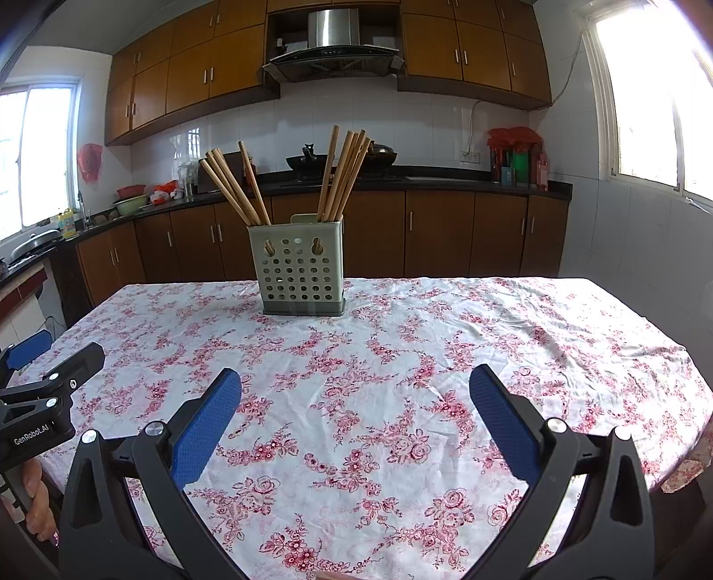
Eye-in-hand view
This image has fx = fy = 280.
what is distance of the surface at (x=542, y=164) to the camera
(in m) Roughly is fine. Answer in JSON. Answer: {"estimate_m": 1.4}
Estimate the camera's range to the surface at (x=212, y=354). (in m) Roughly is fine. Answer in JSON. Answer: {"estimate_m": 0.3}
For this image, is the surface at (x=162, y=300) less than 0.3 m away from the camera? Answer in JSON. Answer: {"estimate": false}
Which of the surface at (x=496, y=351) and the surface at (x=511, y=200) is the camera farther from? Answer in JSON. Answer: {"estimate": "surface at (x=511, y=200)"}
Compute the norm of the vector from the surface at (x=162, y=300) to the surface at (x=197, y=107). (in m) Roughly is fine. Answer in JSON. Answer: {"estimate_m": 1.8}
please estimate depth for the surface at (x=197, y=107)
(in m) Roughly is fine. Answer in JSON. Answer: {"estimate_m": 1.4}
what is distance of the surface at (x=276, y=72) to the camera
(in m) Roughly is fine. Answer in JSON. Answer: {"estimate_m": 1.4}
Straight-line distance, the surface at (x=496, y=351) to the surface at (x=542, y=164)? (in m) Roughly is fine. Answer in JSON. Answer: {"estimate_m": 1.7}
